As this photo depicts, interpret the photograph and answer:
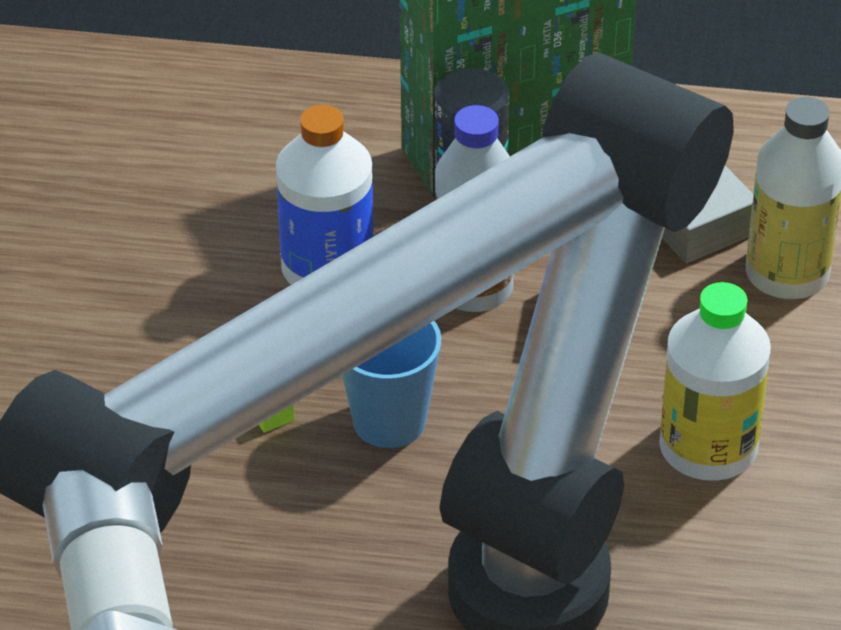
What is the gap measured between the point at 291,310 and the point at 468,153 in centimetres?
34.7

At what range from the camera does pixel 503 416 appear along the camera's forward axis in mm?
1762

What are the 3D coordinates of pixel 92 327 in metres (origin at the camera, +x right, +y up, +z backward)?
(-0.235, -0.009, -2.000)

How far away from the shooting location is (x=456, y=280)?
162.0 cm

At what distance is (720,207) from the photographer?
2034 mm

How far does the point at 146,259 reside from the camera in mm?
2049

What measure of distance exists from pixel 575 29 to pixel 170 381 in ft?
1.843

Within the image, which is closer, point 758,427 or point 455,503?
point 455,503

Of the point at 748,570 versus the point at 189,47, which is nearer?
the point at 748,570

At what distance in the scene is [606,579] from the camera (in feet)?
5.883

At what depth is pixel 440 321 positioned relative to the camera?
2.003m

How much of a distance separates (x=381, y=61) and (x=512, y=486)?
580mm

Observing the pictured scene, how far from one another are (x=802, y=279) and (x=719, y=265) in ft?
0.224

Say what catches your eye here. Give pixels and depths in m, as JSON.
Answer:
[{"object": "bottle", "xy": [795, 204], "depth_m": 1.952}]

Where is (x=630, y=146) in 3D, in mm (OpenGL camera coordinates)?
(122, 98, -1622)

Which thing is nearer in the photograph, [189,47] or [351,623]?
[351,623]

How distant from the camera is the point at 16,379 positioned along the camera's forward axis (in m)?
1.964

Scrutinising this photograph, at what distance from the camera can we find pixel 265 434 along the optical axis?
75.85 inches
